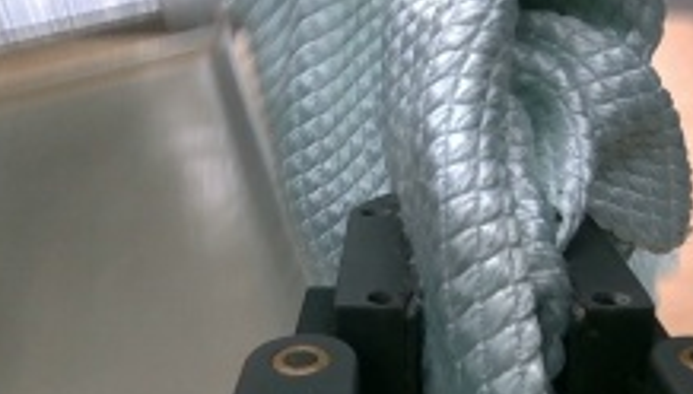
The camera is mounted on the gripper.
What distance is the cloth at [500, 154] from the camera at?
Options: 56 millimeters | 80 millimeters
80 millimeters
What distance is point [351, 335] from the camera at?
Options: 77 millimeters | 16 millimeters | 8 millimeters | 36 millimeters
77 millimeters
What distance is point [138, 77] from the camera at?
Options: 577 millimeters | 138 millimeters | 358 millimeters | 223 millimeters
577 millimeters
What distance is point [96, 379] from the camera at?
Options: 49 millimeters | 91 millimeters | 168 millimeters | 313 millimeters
313 millimeters
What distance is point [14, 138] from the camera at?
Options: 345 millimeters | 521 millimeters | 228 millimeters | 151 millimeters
521 millimeters
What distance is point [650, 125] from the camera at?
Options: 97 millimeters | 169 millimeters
97 millimeters
